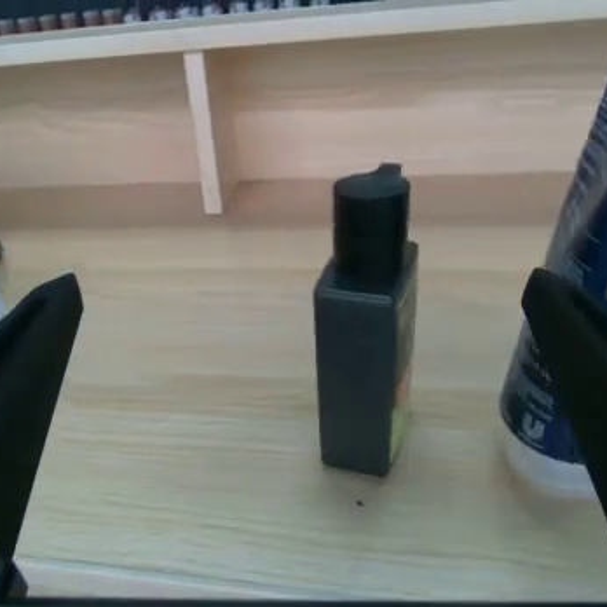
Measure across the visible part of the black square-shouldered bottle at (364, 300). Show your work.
True span ≈ 13.5 cm
Edges: (359, 471), (369, 173)
Apparent span = sqrt((369 - 359)^2 + (471 - 173)^2) = 298 px
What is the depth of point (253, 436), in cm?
29.8
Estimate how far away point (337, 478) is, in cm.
26.9
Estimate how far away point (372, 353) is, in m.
0.232
